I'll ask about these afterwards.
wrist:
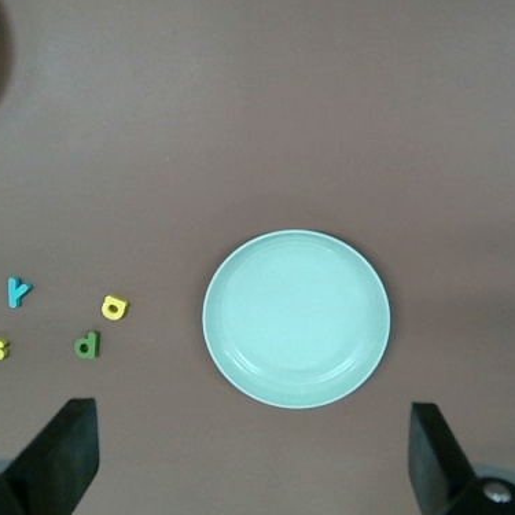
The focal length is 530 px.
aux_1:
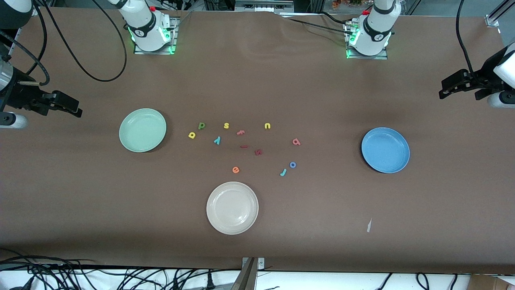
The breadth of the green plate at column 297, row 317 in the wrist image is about 7.9 in.
